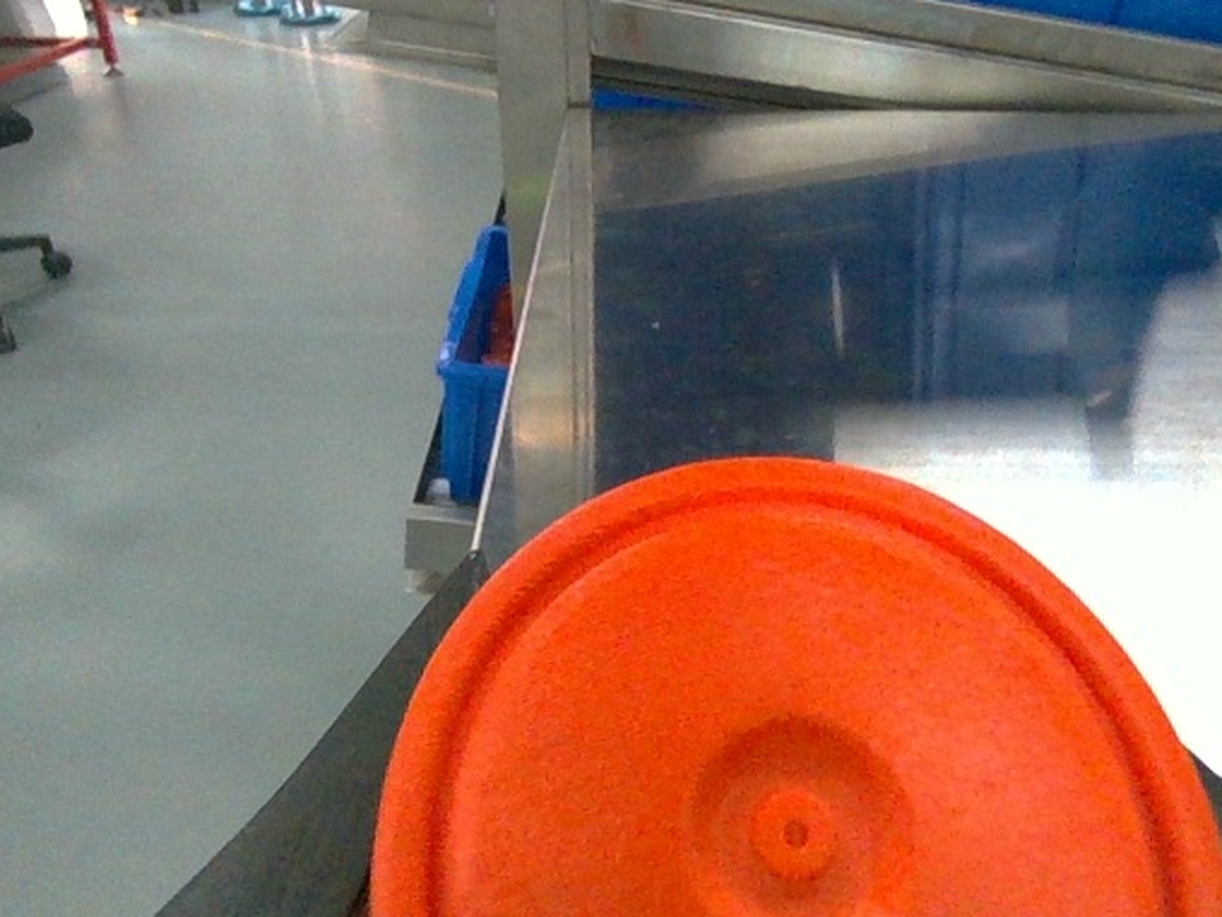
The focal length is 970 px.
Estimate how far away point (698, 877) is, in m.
0.061
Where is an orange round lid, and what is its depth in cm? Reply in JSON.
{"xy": [770, 694], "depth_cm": 6.3}
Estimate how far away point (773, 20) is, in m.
0.706
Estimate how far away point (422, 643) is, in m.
0.079
